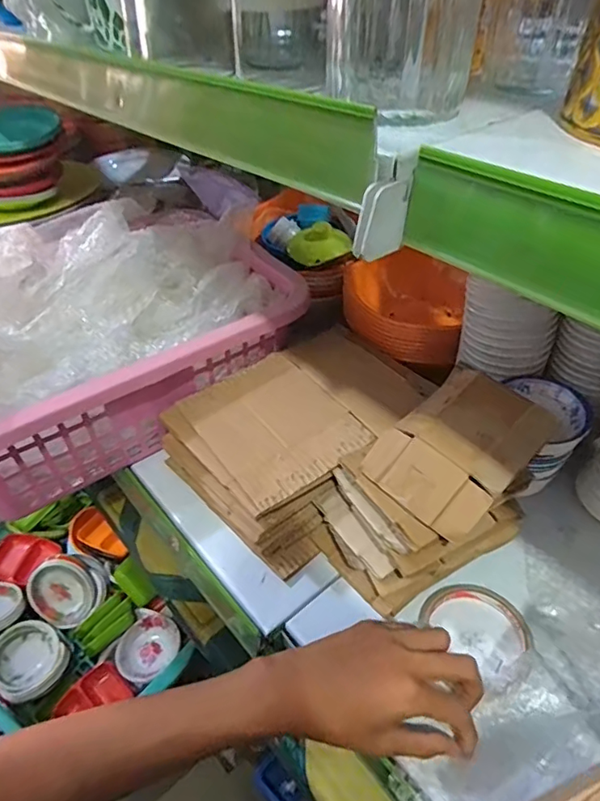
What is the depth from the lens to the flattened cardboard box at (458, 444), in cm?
41.7
